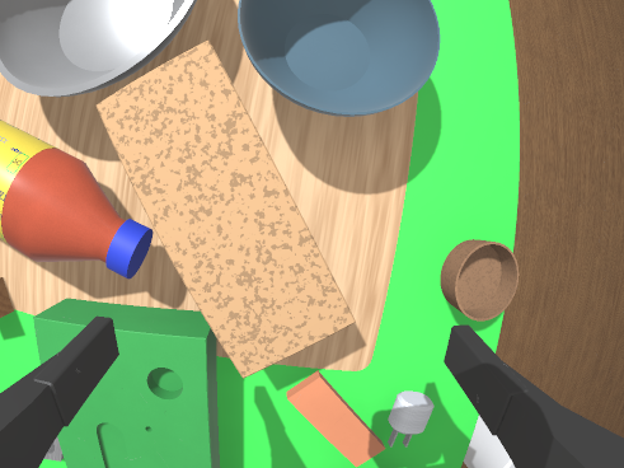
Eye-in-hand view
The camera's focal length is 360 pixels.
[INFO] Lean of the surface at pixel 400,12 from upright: 26°
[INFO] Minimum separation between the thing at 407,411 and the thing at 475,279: 6.7 centimetres
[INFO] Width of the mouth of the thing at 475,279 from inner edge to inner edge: 5.0 centimetres
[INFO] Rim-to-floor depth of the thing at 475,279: 1.8 centimetres
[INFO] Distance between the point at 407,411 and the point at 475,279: 10.3 centimetres
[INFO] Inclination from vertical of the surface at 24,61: 26°
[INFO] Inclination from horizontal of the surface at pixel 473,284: 0°
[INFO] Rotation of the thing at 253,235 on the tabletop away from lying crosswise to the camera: 63°
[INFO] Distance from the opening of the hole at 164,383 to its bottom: 1.0 centimetres
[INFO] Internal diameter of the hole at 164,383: 2.1 centimetres
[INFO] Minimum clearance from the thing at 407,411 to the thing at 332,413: 0.5 centimetres
